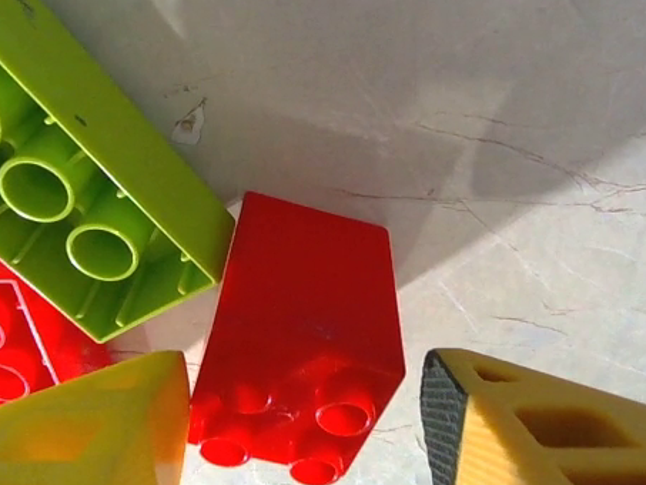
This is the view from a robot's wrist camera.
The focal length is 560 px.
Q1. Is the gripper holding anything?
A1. Not clearly; a red block is between its jaws.

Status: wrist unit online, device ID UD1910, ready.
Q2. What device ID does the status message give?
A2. UD1910

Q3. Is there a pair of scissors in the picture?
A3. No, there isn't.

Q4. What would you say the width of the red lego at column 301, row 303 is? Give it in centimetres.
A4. 3 centimeters

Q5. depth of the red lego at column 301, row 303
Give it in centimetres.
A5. 9 centimeters

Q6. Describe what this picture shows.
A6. Red and lime-green toy building blocks lie on a scuffed grey surface, with two yellow-orange gripper fingers on either side of a red block.

